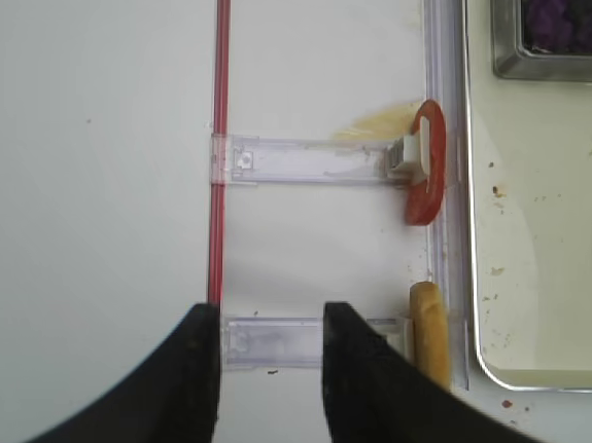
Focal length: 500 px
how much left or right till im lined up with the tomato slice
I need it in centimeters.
right: 10.8 centimetres
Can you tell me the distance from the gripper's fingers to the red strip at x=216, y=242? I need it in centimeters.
25.8 centimetres
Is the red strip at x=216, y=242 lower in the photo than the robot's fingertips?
no
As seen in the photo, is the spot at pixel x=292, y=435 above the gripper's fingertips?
no
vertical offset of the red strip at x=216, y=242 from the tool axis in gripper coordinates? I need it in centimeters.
down: 8.1 centimetres
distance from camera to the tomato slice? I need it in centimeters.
34.1 centimetres
